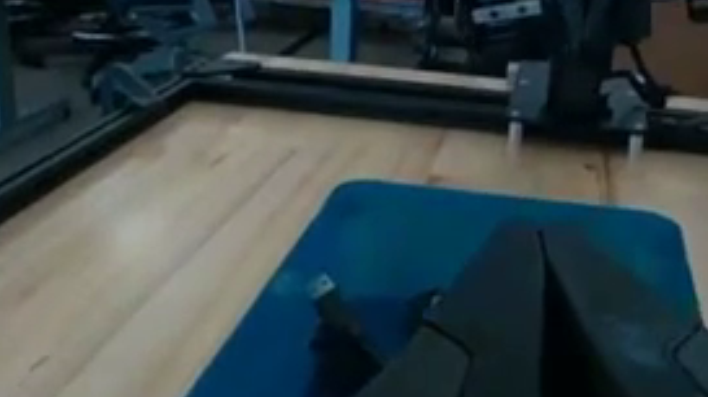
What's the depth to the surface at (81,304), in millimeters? 492 mm
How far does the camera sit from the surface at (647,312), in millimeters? 77 mm
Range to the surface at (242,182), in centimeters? 65.3 cm
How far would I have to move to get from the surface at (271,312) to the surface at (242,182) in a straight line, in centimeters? 29.0 cm
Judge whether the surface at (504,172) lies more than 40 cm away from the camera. yes
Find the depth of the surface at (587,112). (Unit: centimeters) 73.9 cm
